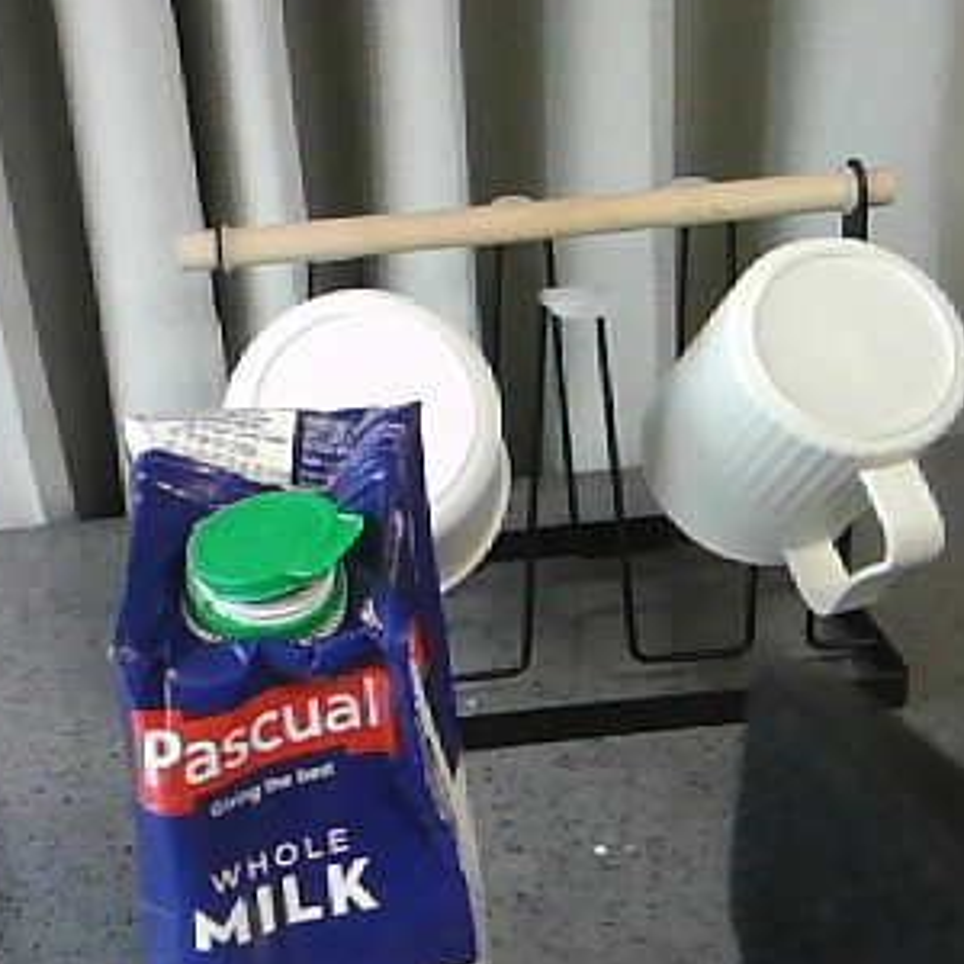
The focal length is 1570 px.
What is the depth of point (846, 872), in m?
0.093
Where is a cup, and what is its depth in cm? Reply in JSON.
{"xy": [795, 412], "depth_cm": 46.4}
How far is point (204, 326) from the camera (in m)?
0.673
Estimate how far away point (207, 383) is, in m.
0.687
